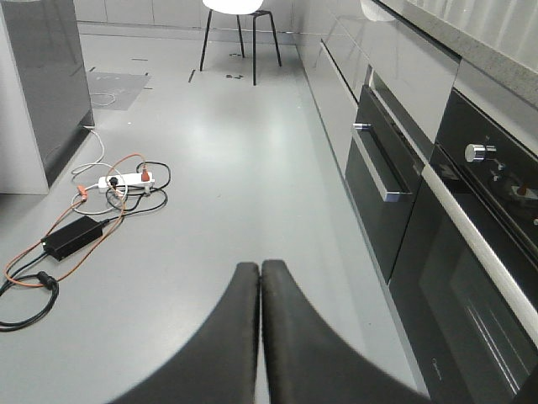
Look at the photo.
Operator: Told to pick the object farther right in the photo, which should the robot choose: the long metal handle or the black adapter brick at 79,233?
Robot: The long metal handle.
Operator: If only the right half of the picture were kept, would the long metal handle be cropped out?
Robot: No.
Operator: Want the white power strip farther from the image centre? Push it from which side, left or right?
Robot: Right.
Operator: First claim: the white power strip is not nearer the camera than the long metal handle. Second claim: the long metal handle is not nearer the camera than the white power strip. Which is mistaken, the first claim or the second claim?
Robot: The second claim.
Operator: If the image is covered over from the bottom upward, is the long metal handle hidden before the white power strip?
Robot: Yes.
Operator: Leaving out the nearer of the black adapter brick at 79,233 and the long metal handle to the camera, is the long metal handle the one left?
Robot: No.
